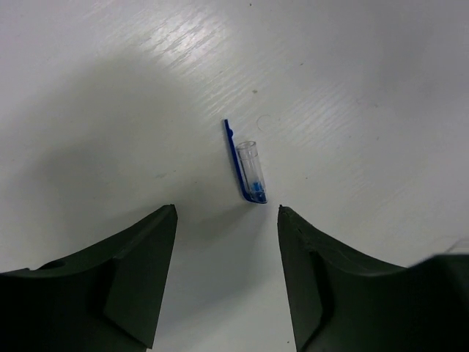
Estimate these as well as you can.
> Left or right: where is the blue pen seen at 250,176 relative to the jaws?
right
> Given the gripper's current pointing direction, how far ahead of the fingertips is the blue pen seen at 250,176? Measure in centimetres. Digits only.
1.9
